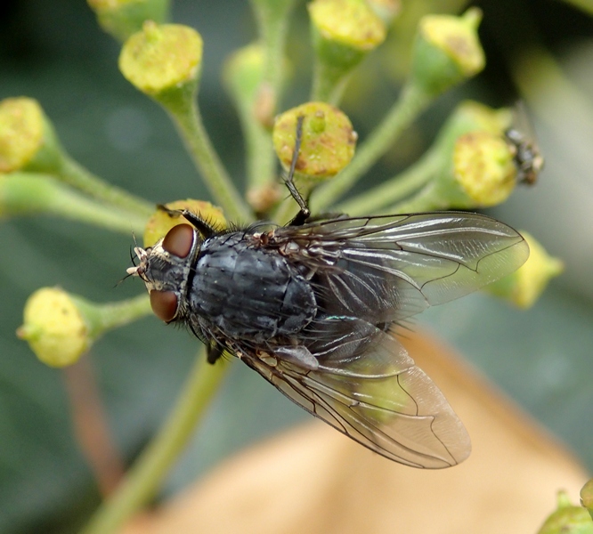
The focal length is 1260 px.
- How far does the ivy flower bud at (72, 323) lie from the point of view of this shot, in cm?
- About 4.2cm.
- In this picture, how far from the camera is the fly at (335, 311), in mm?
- About 44mm.
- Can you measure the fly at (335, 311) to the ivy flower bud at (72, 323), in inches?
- About 0.4in.
